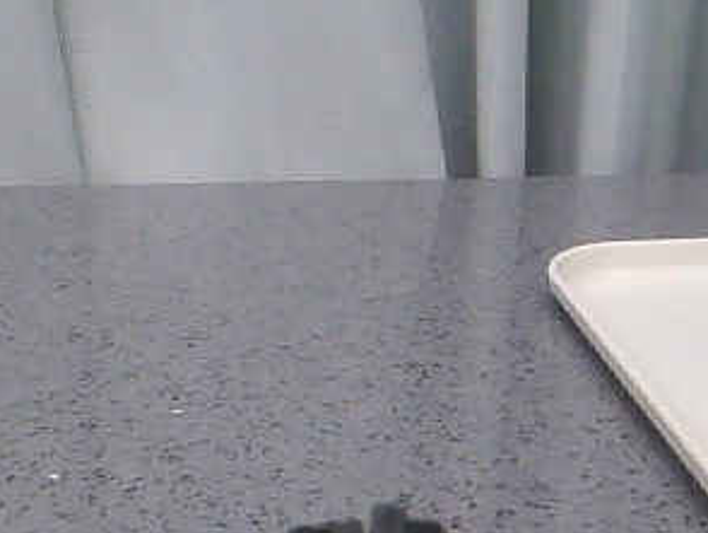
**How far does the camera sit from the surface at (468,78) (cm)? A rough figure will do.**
62 cm

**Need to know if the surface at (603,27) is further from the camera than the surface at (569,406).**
yes

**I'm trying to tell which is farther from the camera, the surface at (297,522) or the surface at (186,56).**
the surface at (186,56)

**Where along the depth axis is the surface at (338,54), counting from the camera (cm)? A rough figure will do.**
59 cm

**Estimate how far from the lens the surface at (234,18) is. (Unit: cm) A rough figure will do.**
58 cm

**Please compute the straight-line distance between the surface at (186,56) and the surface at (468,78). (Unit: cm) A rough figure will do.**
14 cm

